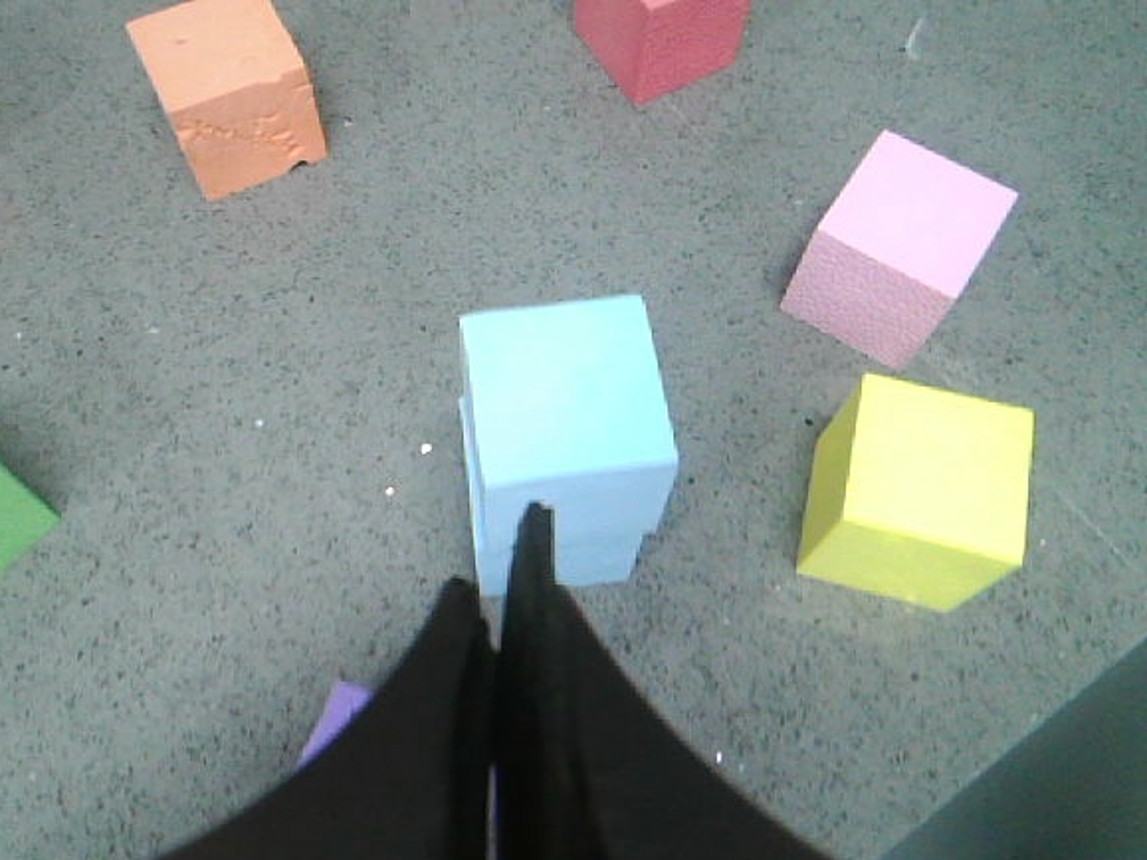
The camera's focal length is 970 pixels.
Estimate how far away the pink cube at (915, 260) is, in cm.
37.2
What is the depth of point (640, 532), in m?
0.331
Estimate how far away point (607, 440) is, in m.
0.279
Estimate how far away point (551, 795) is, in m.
0.080
